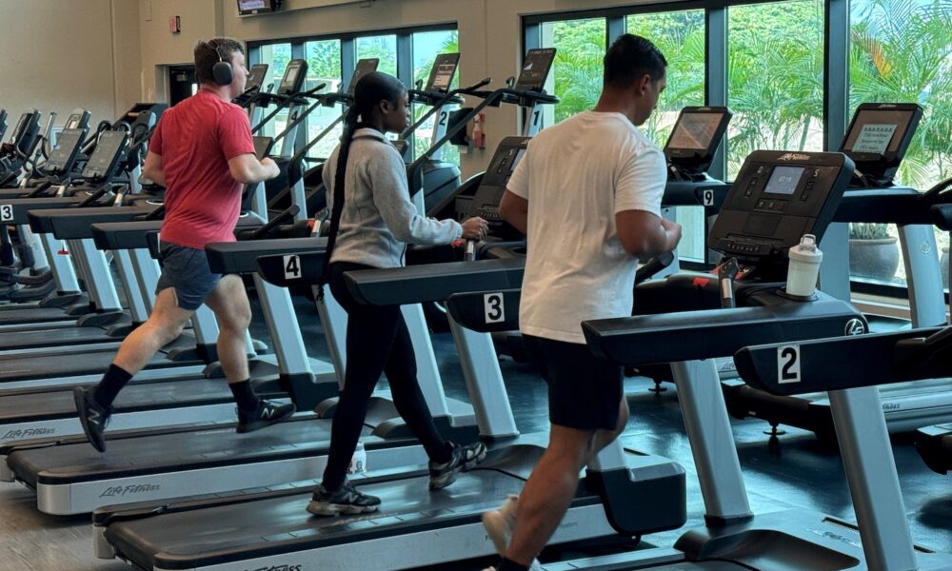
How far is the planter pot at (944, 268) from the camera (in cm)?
738.7
